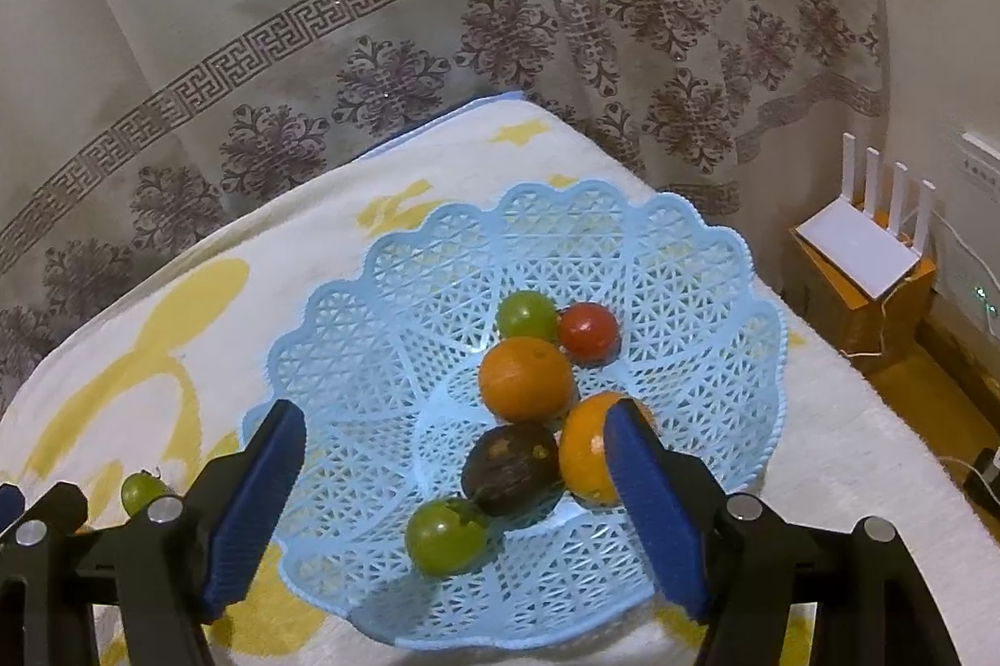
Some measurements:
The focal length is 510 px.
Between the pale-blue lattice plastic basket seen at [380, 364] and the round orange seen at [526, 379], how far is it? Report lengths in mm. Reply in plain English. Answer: A straight line from the round orange seen at [526, 379] to the pale-blue lattice plastic basket seen at [380, 364] would be 89 mm long.
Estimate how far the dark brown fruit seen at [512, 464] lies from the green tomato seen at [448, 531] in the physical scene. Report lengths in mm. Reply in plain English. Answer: The 3D distance between the green tomato seen at [448, 531] and the dark brown fruit seen at [512, 464] comes to 34 mm.
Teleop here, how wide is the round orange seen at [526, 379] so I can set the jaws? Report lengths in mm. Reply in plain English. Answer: To grasp the round orange seen at [526, 379], the gripper must open about 38 mm.
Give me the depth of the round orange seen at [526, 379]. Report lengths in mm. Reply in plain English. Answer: Along the camera's viewing axis, the round orange seen at [526, 379] is 192 mm out.
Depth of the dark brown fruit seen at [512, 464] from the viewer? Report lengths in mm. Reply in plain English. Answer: The dark brown fruit seen at [512, 464] sits 171 mm from the camera.
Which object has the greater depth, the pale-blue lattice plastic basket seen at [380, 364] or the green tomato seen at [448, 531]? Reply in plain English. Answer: In terms of distance to the camera, between the pale-blue lattice plastic basket seen at [380, 364] and the green tomato seen at [448, 531] the larger belongs to the pale-blue lattice plastic basket.
